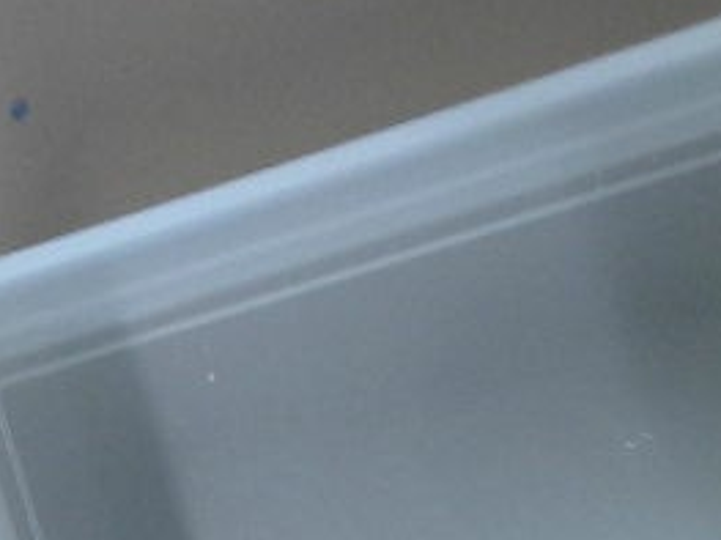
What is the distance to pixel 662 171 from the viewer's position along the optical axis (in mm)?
315

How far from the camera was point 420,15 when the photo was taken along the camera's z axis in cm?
32.2

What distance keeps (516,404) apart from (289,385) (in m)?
0.056

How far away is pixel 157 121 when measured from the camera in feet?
1.071

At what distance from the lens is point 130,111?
0.327 metres

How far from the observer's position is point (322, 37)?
324 mm

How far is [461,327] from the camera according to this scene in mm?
318

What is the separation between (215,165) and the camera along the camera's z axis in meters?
0.325

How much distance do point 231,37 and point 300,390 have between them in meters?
0.091

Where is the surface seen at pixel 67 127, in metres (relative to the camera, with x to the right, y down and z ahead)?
(-0.076, -0.037, 0.328)

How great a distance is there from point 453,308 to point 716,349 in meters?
0.062

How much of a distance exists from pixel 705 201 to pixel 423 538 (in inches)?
4.14

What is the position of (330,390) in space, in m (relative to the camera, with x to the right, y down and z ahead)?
(-0.008, 0.030, 0.320)

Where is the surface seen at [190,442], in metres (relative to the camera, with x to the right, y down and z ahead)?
(-0.043, 0.044, 0.322)

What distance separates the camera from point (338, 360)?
0.320m

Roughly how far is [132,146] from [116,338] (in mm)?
50

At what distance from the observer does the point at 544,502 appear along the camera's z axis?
0.315 meters

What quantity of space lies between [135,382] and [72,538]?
0.146 ft
